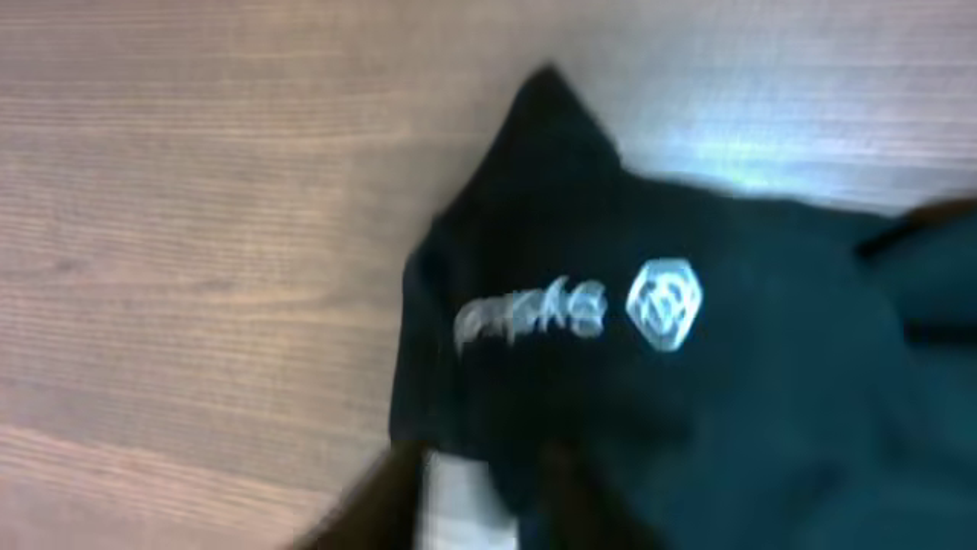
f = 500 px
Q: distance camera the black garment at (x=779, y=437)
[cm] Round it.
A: 23
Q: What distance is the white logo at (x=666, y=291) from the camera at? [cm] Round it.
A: 17
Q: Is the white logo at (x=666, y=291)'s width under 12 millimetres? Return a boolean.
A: False
